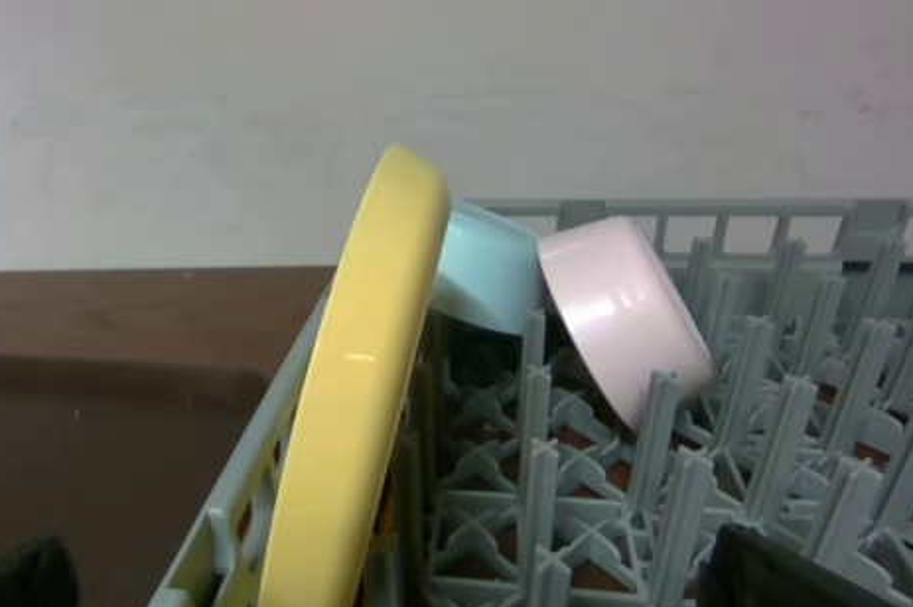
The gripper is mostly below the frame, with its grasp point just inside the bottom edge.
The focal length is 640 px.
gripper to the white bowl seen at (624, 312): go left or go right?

right

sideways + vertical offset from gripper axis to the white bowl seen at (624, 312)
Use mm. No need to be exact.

right by 113; down by 36

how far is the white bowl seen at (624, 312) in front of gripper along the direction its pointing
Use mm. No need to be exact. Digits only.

208

